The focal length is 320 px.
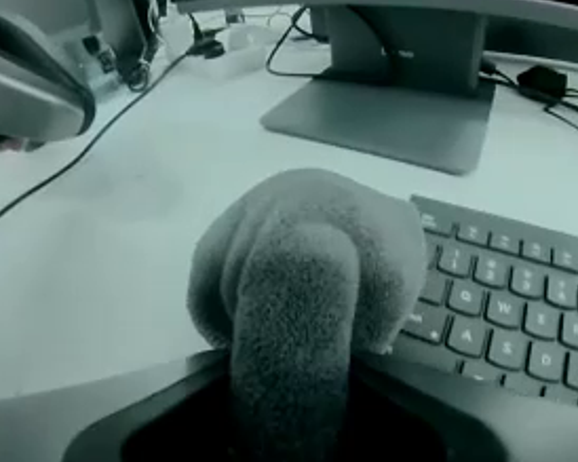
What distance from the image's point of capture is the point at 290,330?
0.279 ft

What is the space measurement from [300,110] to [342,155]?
0.09 metres

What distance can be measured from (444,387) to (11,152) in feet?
1.97

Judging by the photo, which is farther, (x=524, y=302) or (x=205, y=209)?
(x=205, y=209)

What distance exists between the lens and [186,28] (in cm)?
44.6

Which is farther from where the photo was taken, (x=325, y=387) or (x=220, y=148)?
(x=220, y=148)

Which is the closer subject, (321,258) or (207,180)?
(321,258)

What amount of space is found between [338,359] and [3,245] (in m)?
0.35

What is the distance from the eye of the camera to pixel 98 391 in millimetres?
69

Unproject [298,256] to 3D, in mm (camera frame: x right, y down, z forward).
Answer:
(3, 8, 98)

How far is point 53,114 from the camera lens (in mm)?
115

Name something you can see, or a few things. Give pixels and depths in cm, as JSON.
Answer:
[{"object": "cloth", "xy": [306, 254], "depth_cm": 9.9}]

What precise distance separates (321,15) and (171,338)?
1.550ft

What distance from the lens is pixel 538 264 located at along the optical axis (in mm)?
145

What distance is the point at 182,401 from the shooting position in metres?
0.07

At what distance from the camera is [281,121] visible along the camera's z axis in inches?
12.30

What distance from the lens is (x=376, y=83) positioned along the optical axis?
33.2 cm

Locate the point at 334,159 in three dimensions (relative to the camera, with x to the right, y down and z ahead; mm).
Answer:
(39, -61, 266)
